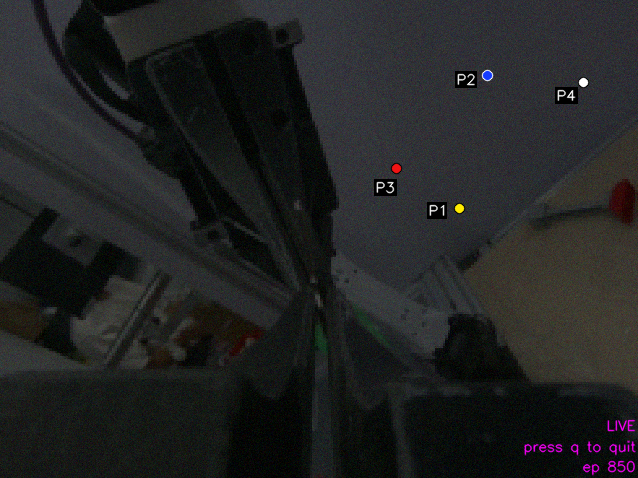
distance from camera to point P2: 726 millimetres
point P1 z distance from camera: 858 millimetres
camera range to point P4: 727 millimetres
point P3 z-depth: 820 millimetres
